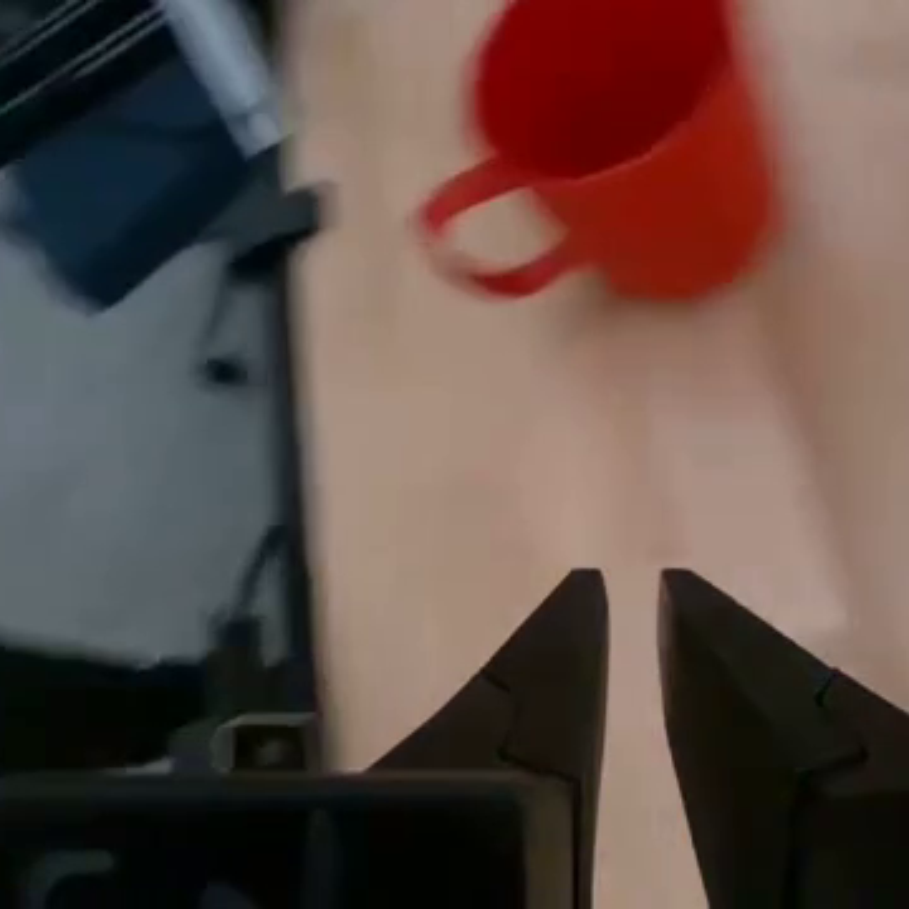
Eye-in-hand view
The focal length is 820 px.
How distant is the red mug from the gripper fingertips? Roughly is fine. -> About 24 centimetres.
